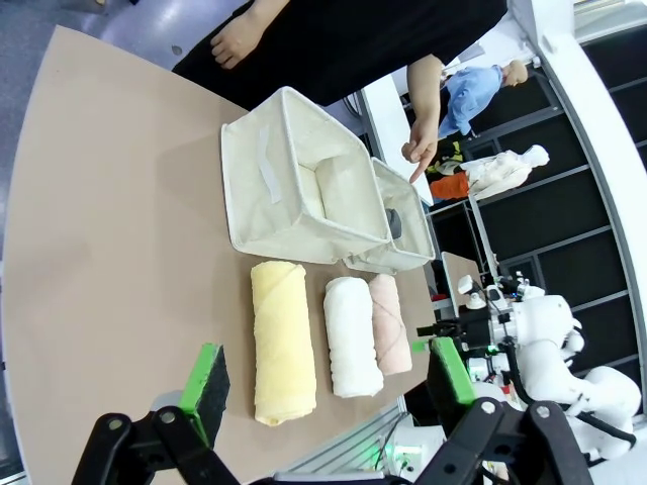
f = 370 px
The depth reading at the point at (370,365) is 0.59 m.
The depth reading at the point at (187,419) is 0.09 m.
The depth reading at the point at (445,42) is 0.66 m.
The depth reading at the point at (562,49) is 3.23 m.
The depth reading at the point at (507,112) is 3.85 m.
